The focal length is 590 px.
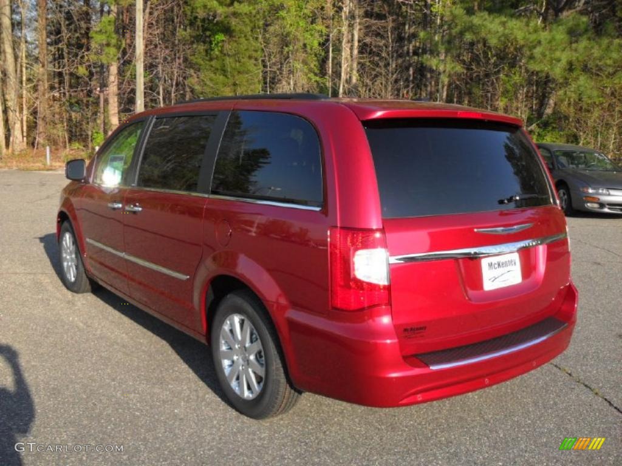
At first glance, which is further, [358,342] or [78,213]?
[78,213]

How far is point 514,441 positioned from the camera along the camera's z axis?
316 cm

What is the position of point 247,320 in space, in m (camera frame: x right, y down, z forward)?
(-0.35, 0.48, 3.25)

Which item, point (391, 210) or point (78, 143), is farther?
point (78, 143)

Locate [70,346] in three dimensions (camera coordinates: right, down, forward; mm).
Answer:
(-1819, 856, 4434)

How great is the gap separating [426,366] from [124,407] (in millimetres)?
1843

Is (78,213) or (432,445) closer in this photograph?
(432,445)

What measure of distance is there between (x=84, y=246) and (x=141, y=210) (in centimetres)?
144

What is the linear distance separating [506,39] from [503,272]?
62.0 feet

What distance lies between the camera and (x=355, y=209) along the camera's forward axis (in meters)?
2.72

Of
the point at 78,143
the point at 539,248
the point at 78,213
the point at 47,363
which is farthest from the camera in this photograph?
the point at 78,143

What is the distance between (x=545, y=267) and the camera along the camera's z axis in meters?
3.30

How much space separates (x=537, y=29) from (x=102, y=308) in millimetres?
18505

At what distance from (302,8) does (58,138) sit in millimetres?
16615

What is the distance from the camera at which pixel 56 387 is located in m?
3.72

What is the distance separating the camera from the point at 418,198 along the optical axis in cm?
286

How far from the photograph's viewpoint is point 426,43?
25.4 m

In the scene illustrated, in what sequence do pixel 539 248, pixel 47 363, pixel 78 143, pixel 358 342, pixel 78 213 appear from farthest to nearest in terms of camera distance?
pixel 78 143 → pixel 78 213 → pixel 47 363 → pixel 539 248 → pixel 358 342

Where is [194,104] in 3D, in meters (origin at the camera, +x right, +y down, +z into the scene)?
(-0.82, -0.90, 4.12)

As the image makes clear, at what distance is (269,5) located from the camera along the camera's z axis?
35500 mm

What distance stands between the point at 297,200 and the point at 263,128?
603mm

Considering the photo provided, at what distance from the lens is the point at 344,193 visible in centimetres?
277

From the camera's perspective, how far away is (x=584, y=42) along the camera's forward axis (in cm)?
1875
